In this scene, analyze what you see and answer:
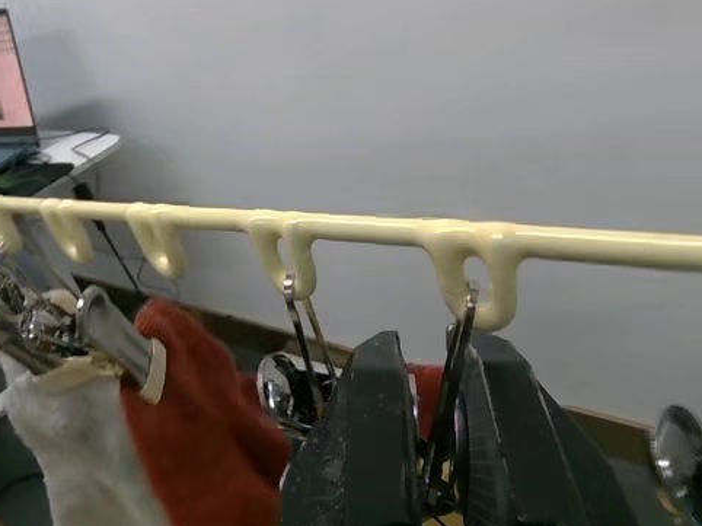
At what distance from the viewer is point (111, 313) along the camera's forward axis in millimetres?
178

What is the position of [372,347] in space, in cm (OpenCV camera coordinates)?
(0.3, 1.3, 8.8)

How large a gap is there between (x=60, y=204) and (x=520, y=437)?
138 millimetres

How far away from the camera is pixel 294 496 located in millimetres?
64

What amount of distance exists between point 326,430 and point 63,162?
104.2 centimetres

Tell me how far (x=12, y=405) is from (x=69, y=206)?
3.65 inches

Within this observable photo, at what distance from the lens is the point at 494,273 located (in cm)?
8.8

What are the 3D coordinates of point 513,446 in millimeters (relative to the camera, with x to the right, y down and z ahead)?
(19, 22, 65)

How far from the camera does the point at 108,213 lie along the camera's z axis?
14.2 centimetres

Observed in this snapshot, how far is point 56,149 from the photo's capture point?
3.417 ft

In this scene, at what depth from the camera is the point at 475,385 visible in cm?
8.0

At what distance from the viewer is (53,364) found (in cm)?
18.2

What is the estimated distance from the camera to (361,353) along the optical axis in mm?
86

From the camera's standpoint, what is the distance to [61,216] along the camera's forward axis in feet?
0.510

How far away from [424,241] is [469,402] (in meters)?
0.028

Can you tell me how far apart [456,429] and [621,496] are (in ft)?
0.096

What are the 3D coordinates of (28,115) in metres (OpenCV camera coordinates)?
(-0.587, -0.267, 1.058)
